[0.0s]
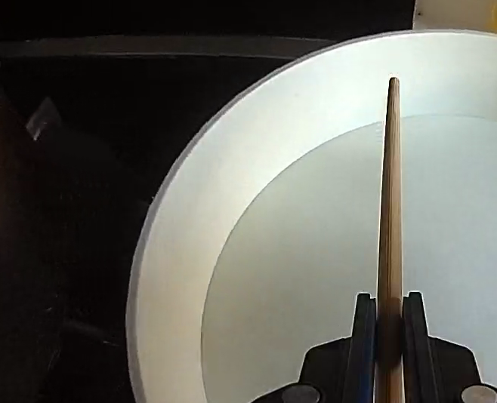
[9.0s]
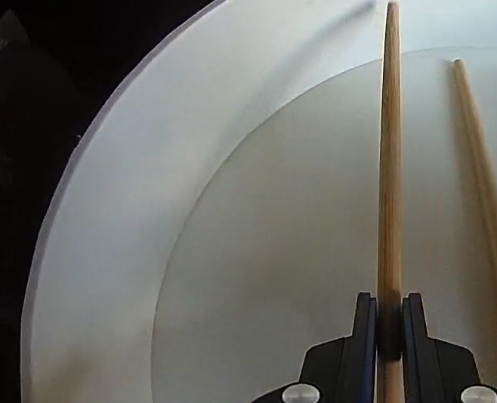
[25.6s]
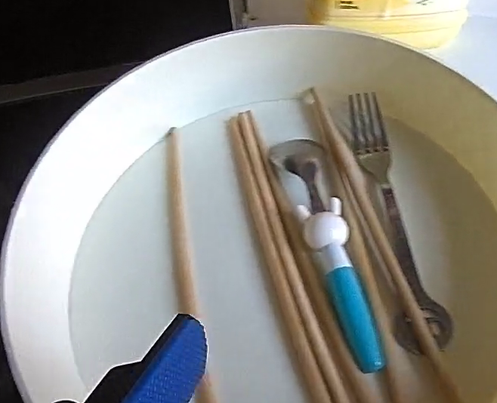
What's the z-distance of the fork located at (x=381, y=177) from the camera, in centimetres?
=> 26.5 centimetres
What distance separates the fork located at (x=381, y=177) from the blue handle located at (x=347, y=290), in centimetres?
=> 8.0 centimetres
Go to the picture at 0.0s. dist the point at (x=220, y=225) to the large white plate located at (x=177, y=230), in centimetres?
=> 3.6 centimetres
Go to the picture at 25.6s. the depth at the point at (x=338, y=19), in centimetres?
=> 34.5 centimetres
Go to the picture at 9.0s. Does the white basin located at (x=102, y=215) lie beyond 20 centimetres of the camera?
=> No
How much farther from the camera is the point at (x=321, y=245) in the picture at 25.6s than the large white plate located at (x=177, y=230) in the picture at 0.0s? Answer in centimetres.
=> 4.3 centimetres
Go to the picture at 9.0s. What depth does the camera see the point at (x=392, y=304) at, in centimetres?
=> 11.7 centimetres
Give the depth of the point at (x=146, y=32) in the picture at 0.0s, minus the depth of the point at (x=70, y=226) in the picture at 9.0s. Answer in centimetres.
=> 25.6 centimetres
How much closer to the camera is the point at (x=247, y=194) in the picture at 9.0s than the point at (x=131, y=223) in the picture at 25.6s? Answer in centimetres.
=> 11.4 centimetres
